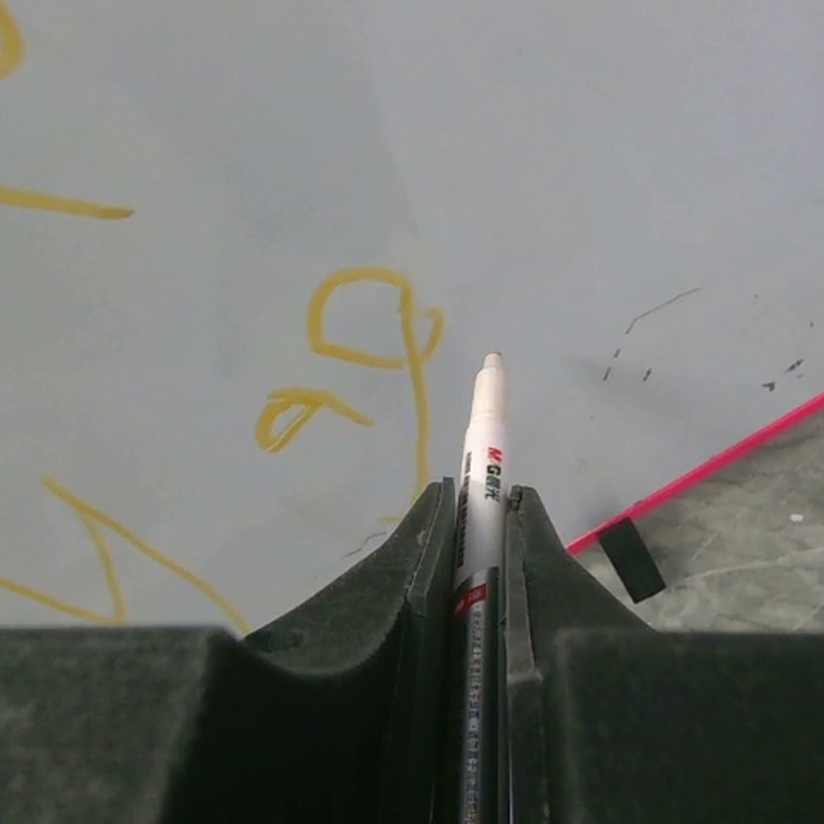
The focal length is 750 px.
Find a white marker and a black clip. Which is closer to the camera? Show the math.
White marker: pixel (484, 447), depth ≈ 15.3 cm
Black clip: pixel (630, 558), depth ≈ 25.8 cm
Depths: 15.3 < 25.8
Answer: white marker
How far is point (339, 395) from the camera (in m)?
0.20
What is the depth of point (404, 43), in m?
0.16
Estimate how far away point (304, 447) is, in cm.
20.7
